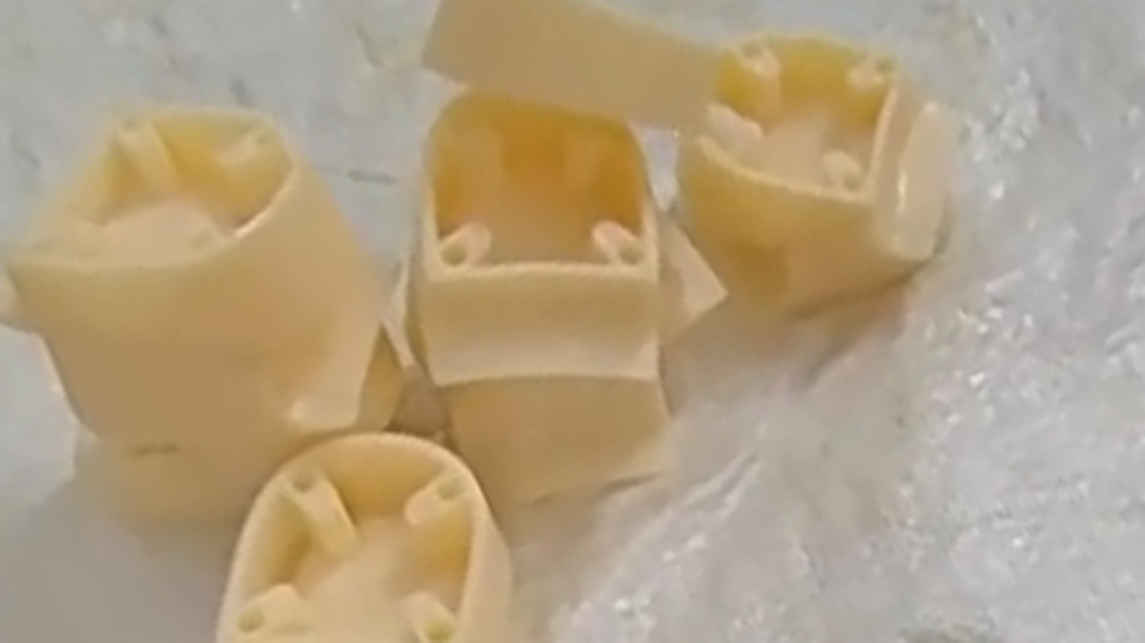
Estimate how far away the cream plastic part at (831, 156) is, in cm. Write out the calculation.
Opposite edges: (677, 169), (951, 169)
True size: about 6.3 cm
Apparent size = 951 - 677 = 274 px
Focal length: about 1750 px
Distance from the camera = focal length * true size / apparent size = 1750 * 6.3 / 274 = 40.2 cm
